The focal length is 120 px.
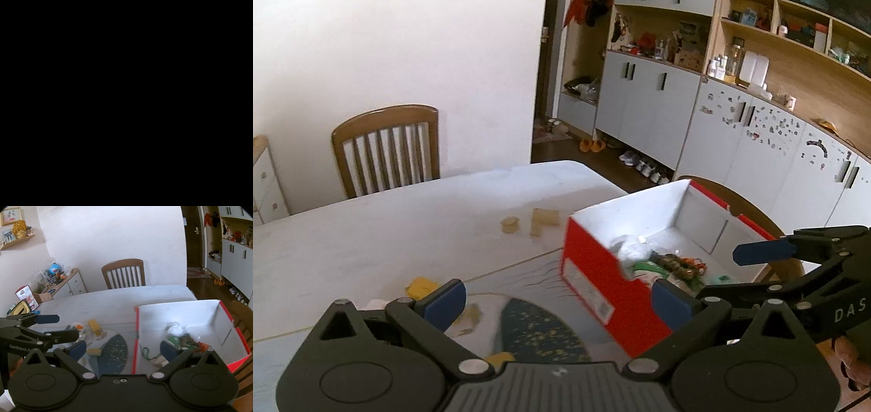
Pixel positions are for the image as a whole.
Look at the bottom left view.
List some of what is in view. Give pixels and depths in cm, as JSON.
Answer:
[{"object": "green printed packet", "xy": [173, 340], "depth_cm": 30.4}, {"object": "yellow block", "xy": [95, 327], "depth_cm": 43.3}, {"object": "crumpled white plastic wad", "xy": [174, 329], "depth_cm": 34.6}]

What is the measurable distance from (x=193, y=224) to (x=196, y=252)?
2.517 ft

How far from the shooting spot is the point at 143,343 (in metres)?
0.365

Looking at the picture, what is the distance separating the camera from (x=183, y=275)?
1.249 meters

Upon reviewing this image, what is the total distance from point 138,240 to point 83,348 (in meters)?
1.255

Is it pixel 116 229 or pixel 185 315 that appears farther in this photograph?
pixel 116 229

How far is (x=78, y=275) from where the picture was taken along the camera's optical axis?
4.324ft

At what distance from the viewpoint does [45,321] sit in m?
0.209

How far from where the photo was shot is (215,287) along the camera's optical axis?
1.789 meters

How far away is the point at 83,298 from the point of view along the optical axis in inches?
28.10

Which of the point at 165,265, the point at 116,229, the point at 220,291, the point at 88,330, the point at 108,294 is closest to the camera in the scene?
the point at 88,330

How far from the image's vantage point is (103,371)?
320 mm

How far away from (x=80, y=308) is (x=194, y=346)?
57.6cm

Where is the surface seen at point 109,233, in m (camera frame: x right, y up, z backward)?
(-0.159, 0.856, -1.024)

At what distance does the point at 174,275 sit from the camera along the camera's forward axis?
1266mm

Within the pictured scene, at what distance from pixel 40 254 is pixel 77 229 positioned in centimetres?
54.3

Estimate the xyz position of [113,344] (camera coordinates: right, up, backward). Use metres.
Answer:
(-0.037, -0.102, -0.397)

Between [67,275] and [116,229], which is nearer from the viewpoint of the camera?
[116,229]
